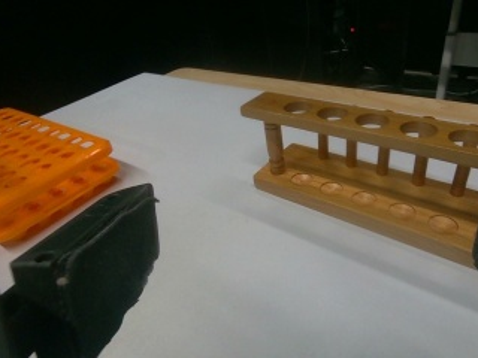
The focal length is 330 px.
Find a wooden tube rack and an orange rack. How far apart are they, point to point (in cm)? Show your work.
Wooden tube rack: at (417, 209), depth ≈ 24.6 cm
Orange rack: at (41, 166), depth ≈ 29.9 cm
Offset across the image ≈ 32.9 cm
Depth offset = 29.9 - 24.6 = 5.3 cm
Straight-line distance = sqrt(offset across the image^2 + depth offset^2) = sqrt(32.9^2 + 5.3^2) = 33.3 cm
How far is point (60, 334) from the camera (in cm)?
5.7
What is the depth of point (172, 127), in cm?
44.5
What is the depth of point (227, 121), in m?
0.442
